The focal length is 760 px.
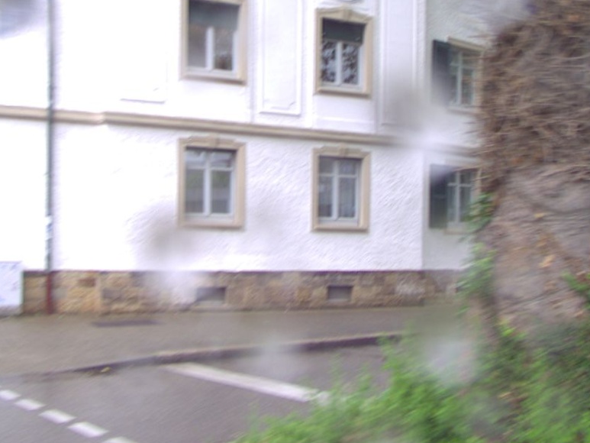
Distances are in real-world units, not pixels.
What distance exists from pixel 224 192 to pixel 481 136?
11846mm

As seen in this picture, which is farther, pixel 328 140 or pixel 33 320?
pixel 328 140

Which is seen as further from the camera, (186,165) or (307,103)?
(307,103)

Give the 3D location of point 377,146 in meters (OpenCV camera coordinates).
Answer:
(1.87, -1.66, 17.65)

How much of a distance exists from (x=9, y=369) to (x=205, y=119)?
24.5 ft

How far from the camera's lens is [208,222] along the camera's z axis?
620 inches

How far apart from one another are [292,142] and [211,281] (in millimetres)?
3454

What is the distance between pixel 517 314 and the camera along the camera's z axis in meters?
4.86

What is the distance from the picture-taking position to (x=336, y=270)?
17.0 meters

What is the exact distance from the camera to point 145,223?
15.2m

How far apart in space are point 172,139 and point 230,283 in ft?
10.3

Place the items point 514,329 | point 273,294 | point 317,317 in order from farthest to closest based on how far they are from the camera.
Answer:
point 273,294 → point 317,317 → point 514,329

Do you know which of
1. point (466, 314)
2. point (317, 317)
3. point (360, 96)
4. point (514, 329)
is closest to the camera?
point (514, 329)

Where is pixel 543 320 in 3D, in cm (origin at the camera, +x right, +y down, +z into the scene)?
(151, 58, 471)

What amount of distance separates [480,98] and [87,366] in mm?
6766

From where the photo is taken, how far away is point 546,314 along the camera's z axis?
475cm

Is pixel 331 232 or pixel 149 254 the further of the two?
pixel 331 232

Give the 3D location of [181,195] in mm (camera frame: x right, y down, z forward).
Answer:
(-2348, -505, 15537)

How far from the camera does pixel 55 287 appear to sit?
14.6m

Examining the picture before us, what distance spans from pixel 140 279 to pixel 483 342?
1137 centimetres

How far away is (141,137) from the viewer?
49.8ft

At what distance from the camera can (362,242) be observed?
1749 centimetres

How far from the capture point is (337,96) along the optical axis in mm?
17156
